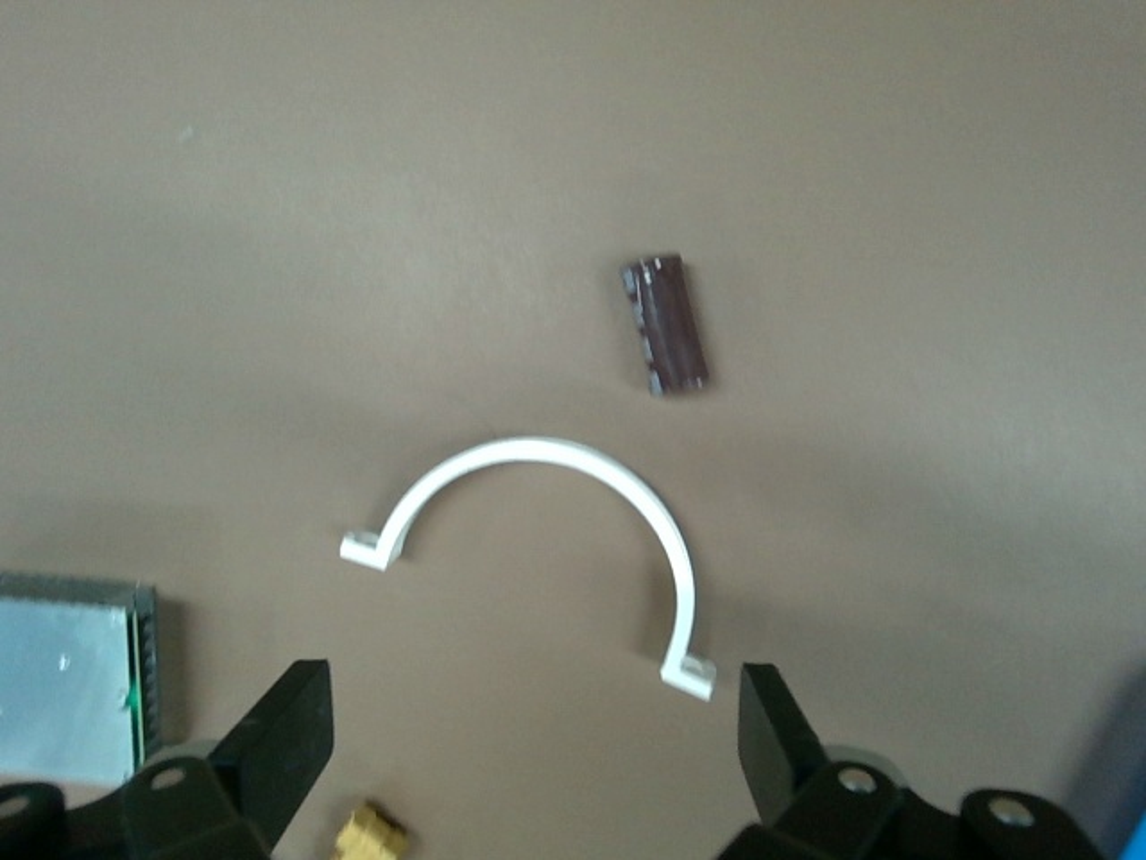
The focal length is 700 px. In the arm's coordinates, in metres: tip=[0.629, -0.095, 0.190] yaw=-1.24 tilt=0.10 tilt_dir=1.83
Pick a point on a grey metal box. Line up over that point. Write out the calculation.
Grey metal box: at (72, 674)
Spot straight below the gripper: (598, 527)
Error right in the picture ≈ -0.275 m
Error up in the picture ≈ -0.072 m
Picture right, in the arm's axes = (cos(yaw), sin(yaw)) = (cos(-1.24), sin(-1.24)) = (0.325, -0.946)
Picture up, in the arm's axes = (-sin(yaw), cos(yaw)) = (0.946, 0.325)
Move = error right * picture right + error up * picture up = -0.275 * (0.325, -0.946) + (-0.072) * (0.946, 0.325) = (-0.157, 0.237) m
New position = tip + move = (0.629, -0.095) + (-0.157, 0.237) = (0.472, 0.142) m
Length of the move = sqrt((-0.157)^2 + 0.237^2) = 0.284 m
Lined up before the move (within 0.02 m)? 0.284 >= 0.02, so no
